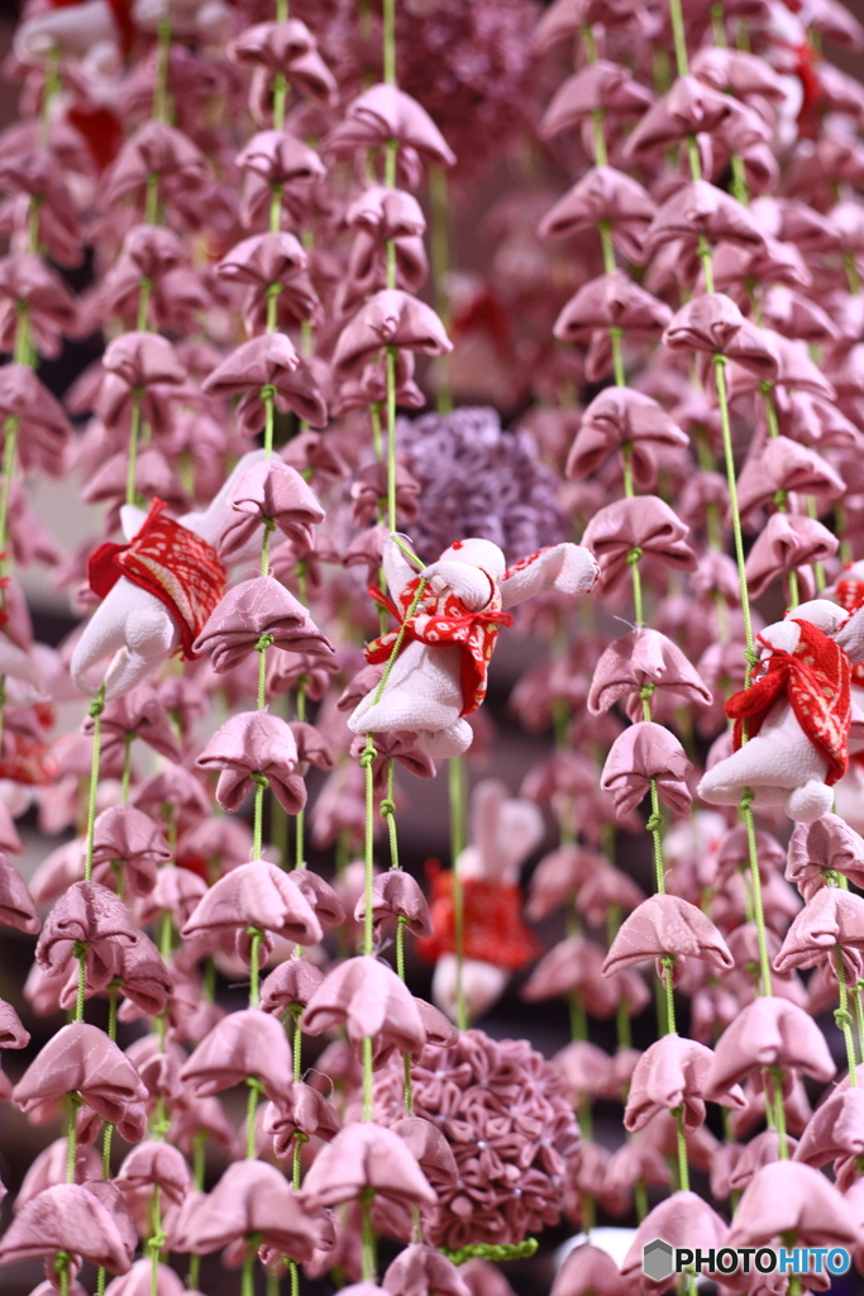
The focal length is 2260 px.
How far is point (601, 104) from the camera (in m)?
0.805
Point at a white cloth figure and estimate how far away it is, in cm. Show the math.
Location: (454, 635)
Opposite edges: (375, 732), (558, 544)
Size in the image = √((558 - 375)² + (732 - 544)²) = 262 px
Physical size ≈ 7.6 cm
Distance from the camera = focal length · physical size / size in the image = 2260 · 7.6 / 262 = 65.6 cm
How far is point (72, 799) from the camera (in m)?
0.861
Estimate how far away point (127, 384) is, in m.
0.776
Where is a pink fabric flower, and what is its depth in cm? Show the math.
Location: (257, 623)
Opposite edges: (201, 632), (311, 618)
Size in the image = √((311 - 201)² + (632 - 618)²) = 111 px
Physical size ≈ 3.1 cm
Distance from the camera = focal length · physical size / size in the image = 2260 · 3.1 / 111 = 63.1 cm
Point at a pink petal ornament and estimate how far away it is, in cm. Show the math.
Location: (257, 1215)
Opposite edges: (195, 1209), (332, 1223)
Size in the image = √((332 - 195)² + (1223 - 1209)²) = 138 px
Physical size ≈ 3.5 cm
Distance from the camera = focal length · physical size / size in the image = 2260 · 3.5 / 138 = 57.3 cm
